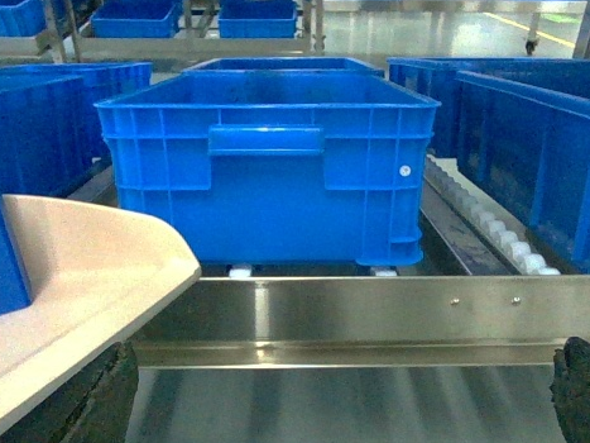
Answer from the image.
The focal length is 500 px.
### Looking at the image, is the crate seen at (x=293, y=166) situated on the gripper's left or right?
The answer is left.

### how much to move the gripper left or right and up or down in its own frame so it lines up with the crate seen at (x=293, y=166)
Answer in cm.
It's 1.3 cm to the left and 10.0 cm down in the gripper's frame.

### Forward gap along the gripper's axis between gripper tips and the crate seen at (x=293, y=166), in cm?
Approx. 35.9 cm.

